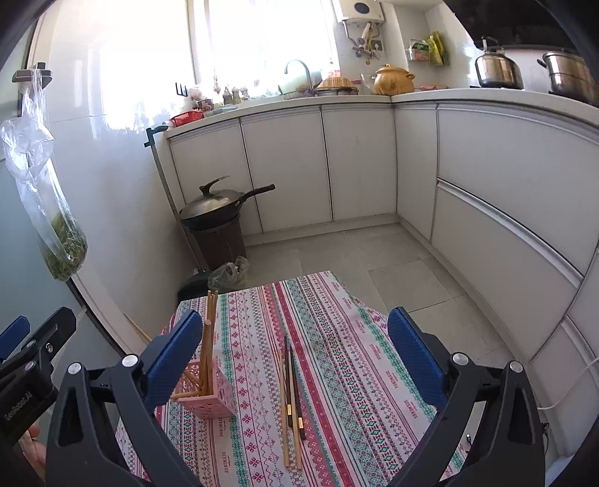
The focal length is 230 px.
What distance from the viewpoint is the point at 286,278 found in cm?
107.9

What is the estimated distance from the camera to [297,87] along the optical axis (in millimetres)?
1248

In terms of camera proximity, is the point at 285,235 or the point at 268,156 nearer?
the point at 268,156

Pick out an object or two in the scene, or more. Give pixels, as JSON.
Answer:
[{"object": "cabinets", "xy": [506, 187]}, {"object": "tiled wall", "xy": [112, 112]}]

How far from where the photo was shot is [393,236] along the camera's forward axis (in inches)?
49.15

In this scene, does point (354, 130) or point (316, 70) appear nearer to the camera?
point (354, 130)

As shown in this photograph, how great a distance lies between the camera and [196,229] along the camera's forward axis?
37.79 inches

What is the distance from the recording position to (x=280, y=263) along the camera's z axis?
46.93 inches

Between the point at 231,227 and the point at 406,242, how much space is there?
920 mm

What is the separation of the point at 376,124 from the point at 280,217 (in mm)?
741

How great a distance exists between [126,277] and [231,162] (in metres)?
0.758

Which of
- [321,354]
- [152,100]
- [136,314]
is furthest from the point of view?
[152,100]

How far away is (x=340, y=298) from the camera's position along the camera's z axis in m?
0.533

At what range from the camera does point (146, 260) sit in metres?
0.763

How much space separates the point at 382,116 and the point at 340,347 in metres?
1.136

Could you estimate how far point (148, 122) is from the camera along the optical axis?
799 millimetres

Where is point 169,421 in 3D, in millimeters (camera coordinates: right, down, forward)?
(-239, 330, 293)

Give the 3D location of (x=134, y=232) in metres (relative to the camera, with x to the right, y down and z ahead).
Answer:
(-0.601, -0.058, 0.707)
